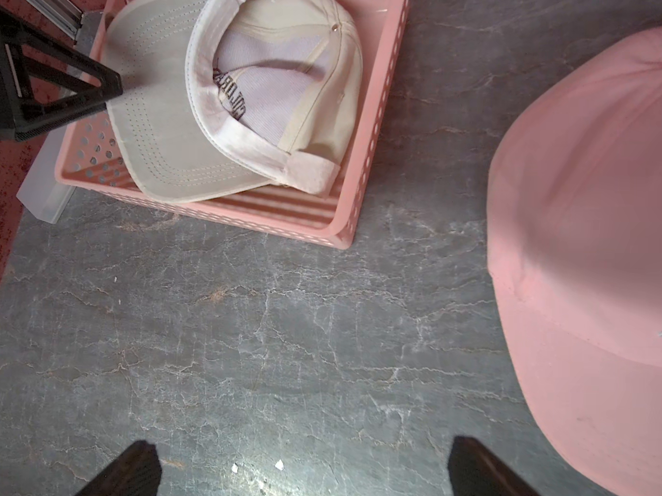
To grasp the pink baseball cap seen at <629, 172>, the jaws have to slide right.
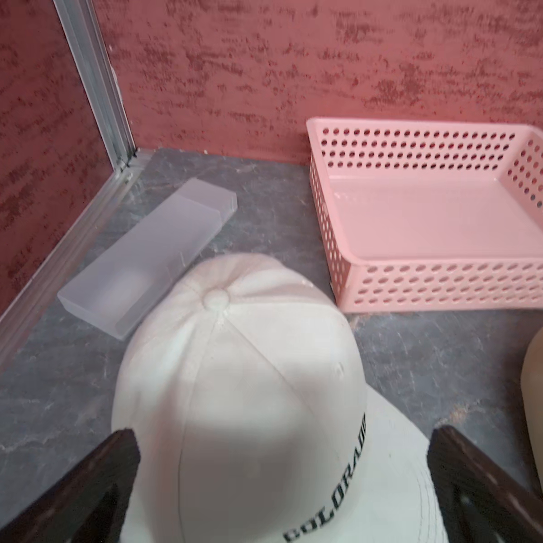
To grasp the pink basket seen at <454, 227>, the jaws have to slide right.
